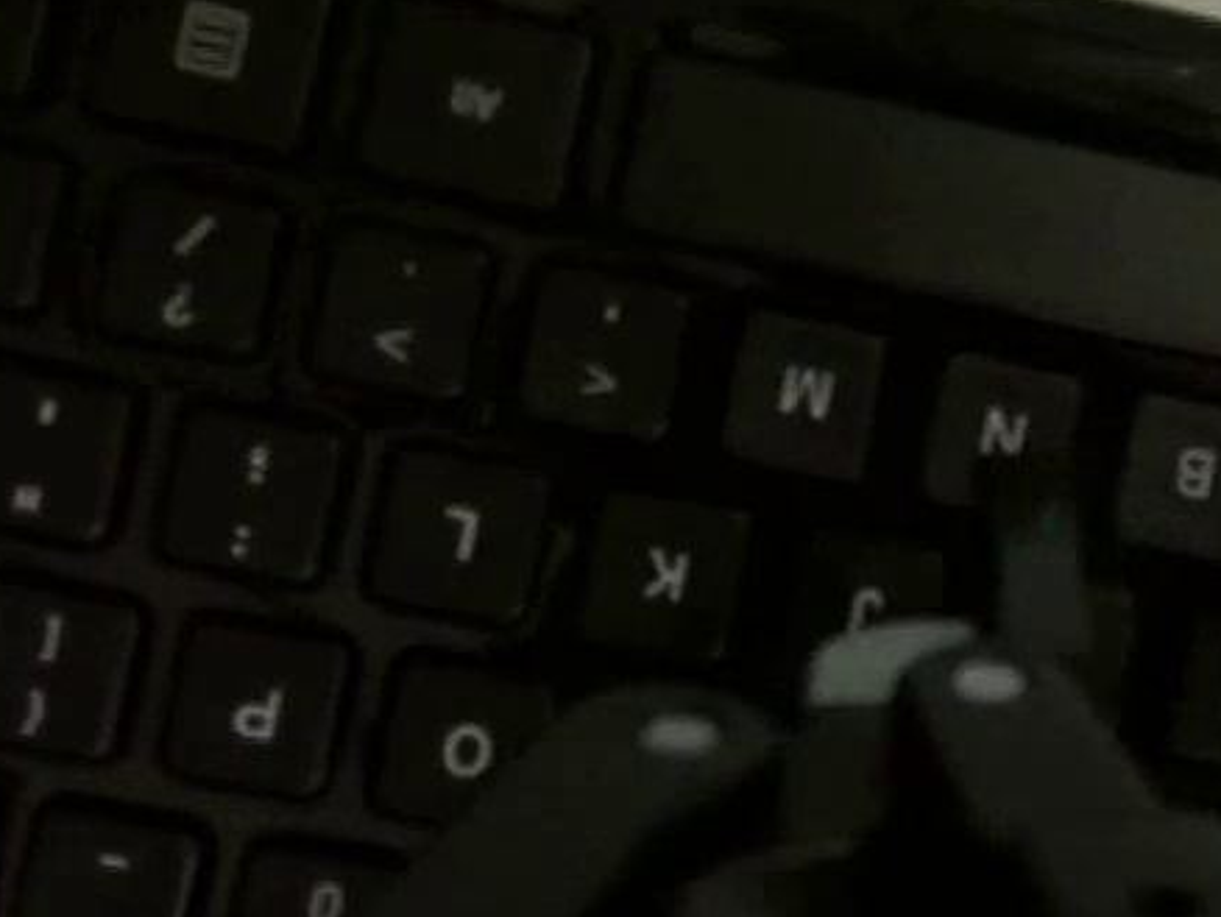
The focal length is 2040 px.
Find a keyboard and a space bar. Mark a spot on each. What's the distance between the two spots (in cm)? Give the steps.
Keyboard: pixel (48, 282), depth ~ 18.3 cm
Space bar: pixel (904, 199), depth ~ 19.1 cm
Offset in the image plane ~ 7.7 cm
Depth offset = 19.1 - 18.3 = 0.8 cm
Straight-line distance = sqrt(offset in the image plane**2 + depth offset**2) = sqrt(7.7**2 + 0.8**2) = 7.7 cm
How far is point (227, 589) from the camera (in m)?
0.186
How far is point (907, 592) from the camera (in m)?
0.191
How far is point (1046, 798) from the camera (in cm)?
11.2
